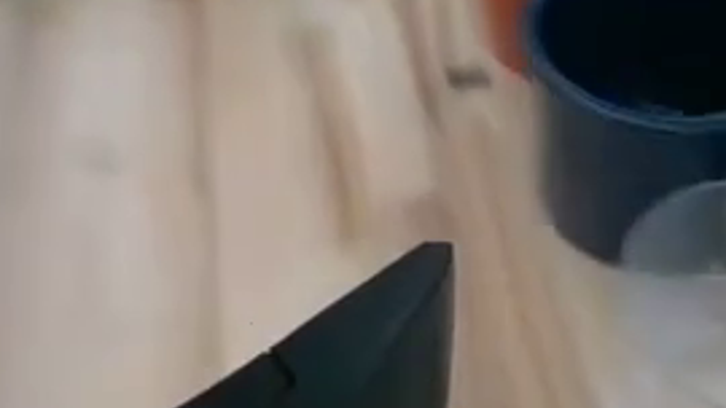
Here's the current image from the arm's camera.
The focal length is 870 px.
what is distance of the spot at 318,76 to the camera
[A] 602mm [B] 1321mm
[A]
Can you estimate how far the spot at 4,336 is from the spot at 313,253?
[A] 348mm [B] 163mm [C] 77mm [D] 740mm
[B]
How far is the spot at 509,242 from me, looking through this camera?
[A] 344mm [B] 500mm
[B]
Tell me the distance from the viewpoint to the spot at 447,79.
[A] 585mm [B] 267mm
[A]
